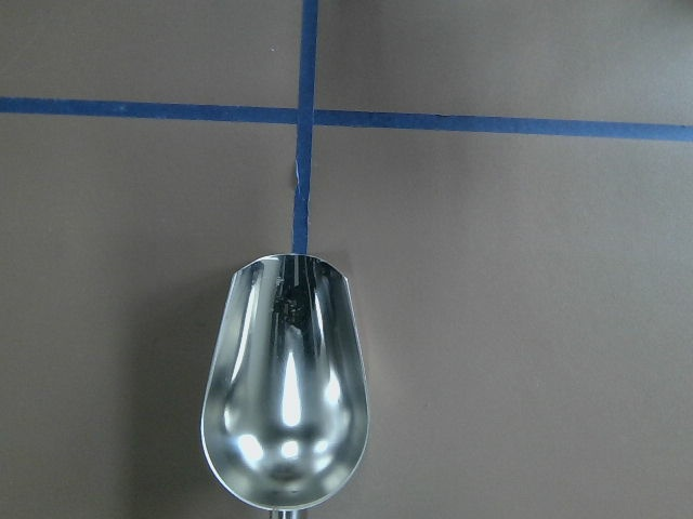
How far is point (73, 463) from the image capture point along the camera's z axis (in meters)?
0.329

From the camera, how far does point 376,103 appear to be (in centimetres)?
32.4

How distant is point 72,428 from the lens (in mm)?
329

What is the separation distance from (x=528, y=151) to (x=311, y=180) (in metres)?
0.143

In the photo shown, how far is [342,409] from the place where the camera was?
1.004 feet

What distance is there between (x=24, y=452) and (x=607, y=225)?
1.352 ft

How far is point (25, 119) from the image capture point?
0.322 metres

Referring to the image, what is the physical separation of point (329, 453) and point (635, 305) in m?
0.220

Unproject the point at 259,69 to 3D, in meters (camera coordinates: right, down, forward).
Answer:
(-0.057, -0.121, 0.323)

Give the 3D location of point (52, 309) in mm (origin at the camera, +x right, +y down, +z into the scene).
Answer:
(-193, 34, 327)

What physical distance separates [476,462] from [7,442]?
31.1 centimetres

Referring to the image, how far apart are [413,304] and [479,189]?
0.283ft

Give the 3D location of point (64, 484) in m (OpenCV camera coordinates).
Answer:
(-0.187, 0.150, 0.329)

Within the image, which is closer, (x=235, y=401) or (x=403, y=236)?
(x=235, y=401)

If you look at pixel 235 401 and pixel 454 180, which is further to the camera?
pixel 454 180

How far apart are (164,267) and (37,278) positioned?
0.272 ft

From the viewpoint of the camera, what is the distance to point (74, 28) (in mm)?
321

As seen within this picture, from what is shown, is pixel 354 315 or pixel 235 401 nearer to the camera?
pixel 235 401

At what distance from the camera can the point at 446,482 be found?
13.06 inches

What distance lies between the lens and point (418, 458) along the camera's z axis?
1.086ft

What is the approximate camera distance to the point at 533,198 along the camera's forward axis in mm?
327
